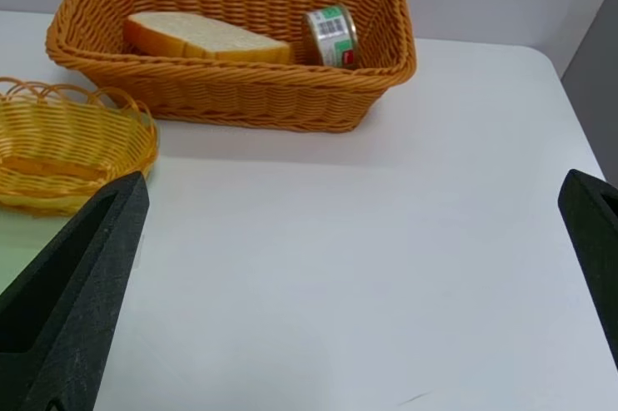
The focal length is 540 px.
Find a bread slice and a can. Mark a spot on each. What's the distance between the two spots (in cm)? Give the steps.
Bread slice: at (165, 34), depth ≈ 45.4 cm
Can: at (331, 42), depth ≈ 47.8 cm
Difference across the image ≈ 14.1 cm
Depth difference = 47.8 − 45.4 = 2.4 cm
Distance = √(difference across the image² + depth difference²) = √(14.1² + 2.4²) = 14.3 cm
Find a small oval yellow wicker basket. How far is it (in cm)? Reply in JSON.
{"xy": [28, 146], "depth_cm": 43.6}
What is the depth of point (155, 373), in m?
0.346
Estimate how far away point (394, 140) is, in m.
0.500
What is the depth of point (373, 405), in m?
0.342
